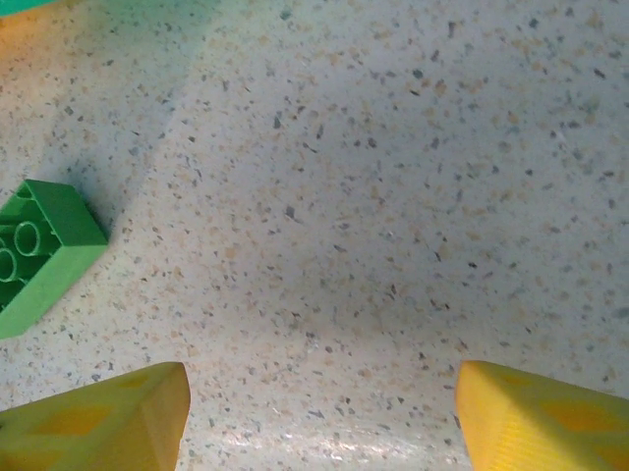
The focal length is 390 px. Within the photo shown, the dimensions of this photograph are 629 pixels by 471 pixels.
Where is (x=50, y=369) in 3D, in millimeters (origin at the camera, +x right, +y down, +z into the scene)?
(-117, 57, 168)

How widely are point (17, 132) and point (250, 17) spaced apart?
0.402 feet

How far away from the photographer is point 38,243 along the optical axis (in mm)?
139

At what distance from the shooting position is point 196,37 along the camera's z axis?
142 millimetres

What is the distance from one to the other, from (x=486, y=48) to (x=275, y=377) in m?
0.123

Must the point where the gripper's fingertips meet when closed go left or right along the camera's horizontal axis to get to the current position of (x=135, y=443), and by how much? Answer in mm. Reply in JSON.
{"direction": "left", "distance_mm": 33}

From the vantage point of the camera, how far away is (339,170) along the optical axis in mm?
125

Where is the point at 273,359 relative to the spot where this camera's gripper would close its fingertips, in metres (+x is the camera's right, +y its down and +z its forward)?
(-0.016, 0.007, 0.040)

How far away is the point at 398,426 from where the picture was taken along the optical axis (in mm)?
120

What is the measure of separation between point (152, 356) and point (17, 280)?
0.061 meters

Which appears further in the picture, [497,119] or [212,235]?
[212,235]

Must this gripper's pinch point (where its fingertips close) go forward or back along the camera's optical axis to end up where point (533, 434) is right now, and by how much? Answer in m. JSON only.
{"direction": "back", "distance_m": 0.030}

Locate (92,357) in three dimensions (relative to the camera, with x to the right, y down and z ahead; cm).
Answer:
(-9.3, 5.0, 16.0)

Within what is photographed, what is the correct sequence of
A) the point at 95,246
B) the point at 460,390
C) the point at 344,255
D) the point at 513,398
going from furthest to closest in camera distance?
the point at 95,246
the point at 344,255
the point at 460,390
the point at 513,398

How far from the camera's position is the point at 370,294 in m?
0.122

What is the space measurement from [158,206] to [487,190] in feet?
0.383

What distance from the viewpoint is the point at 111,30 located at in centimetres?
15.5

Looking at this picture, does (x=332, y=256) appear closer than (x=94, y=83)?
Yes

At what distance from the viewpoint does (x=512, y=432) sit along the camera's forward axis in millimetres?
69

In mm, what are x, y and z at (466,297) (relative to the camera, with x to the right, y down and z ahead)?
(44, 17, 113)

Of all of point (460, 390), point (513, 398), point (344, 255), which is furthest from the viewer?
point (344, 255)

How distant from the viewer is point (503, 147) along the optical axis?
0.110 m

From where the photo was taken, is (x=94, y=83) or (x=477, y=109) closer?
(x=477, y=109)

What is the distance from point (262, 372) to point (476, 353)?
0.070 meters

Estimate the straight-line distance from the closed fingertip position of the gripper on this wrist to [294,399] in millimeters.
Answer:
44

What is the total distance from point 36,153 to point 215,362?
0.407 ft

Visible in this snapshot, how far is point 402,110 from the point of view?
11.8 cm
